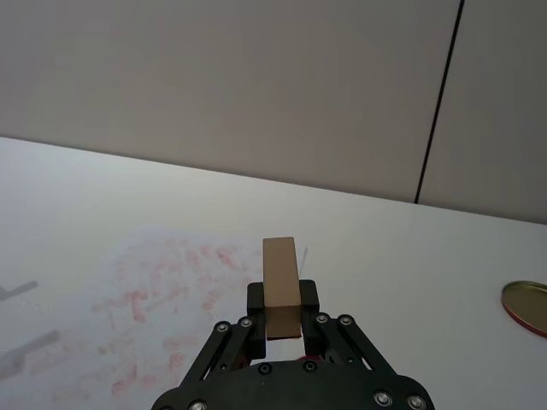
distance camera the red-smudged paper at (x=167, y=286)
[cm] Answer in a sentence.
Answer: The red-smudged paper at (x=167, y=286) sits 33.2 centimeters from the camera.
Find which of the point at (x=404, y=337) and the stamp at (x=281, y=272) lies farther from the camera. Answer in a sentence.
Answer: Of the point at (x=404, y=337) and the stamp at (x=281, y=272), the one sitting further away is the point at (x=404, y=337).
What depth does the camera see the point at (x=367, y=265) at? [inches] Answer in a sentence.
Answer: The point at (x=367, y=265) is at a depth of 14.1 inches.
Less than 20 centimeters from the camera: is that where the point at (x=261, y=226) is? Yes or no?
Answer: no
